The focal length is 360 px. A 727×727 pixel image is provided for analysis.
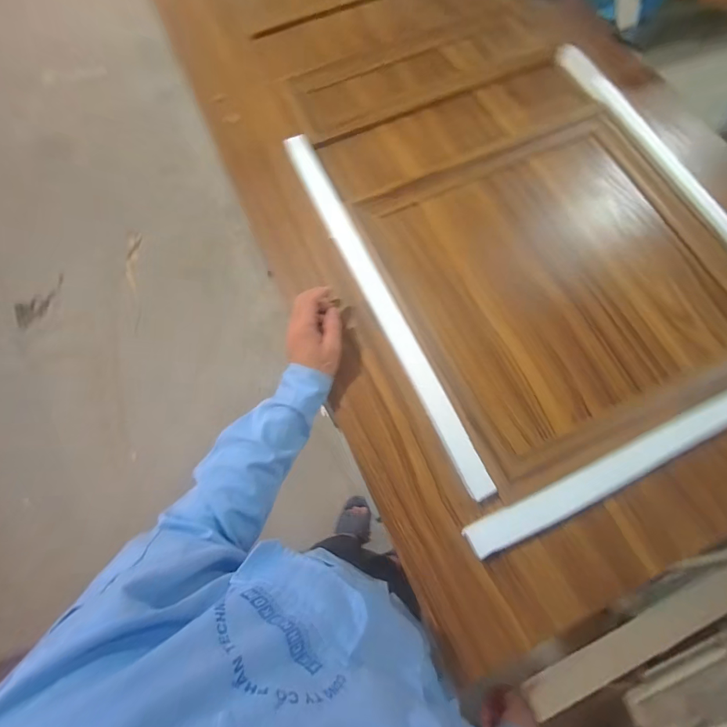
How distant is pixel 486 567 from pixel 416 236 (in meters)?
0.488

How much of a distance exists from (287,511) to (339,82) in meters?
1.360

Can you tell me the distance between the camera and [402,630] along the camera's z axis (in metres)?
0.399

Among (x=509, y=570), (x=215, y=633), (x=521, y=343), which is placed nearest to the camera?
(x=215, y=633)

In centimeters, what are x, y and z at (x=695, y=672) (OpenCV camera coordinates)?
(82.9, 77.1, 90.4)

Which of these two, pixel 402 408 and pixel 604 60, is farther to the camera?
pixel 604 60

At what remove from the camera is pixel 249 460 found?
437mm

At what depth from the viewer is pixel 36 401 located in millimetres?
1366

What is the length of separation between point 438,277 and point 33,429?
1610mm

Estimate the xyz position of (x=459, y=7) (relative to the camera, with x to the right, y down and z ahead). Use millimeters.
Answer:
(188, -700, 712)

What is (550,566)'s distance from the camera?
451mm

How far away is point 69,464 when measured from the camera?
1366mm

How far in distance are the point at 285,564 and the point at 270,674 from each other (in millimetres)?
101

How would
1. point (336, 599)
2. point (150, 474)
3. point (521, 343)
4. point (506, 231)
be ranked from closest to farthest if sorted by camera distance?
point (336, 599)
point (521, 343)
point (506, 231)
point (150, 474)

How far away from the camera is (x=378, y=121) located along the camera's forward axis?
0.654 metres

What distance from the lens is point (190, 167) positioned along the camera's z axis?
188.0 cm

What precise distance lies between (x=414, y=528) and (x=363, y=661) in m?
0.188

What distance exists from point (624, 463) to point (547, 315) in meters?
0.231

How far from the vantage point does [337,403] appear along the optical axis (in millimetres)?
519

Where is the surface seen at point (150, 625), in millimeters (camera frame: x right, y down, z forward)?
(-127, 157, 216)

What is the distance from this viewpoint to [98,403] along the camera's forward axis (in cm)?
141.8

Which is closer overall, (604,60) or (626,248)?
(626,248)

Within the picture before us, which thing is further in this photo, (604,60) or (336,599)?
(604,60)
